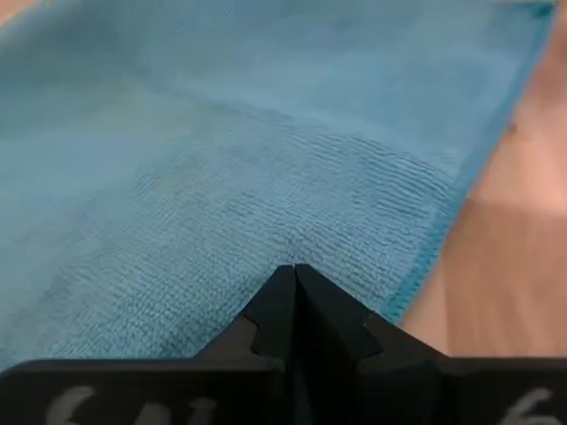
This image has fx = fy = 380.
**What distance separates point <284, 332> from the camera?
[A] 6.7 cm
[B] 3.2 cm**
[A]

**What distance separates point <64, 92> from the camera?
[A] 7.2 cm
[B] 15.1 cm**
[B]

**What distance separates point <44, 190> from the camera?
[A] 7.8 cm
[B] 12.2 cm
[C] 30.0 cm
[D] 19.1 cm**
[B]

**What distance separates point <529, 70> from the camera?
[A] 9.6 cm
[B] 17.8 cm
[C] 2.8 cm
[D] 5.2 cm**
[B]

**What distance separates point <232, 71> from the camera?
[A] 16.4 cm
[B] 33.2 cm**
[A]

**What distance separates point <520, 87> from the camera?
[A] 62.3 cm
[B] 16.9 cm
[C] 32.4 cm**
[B]

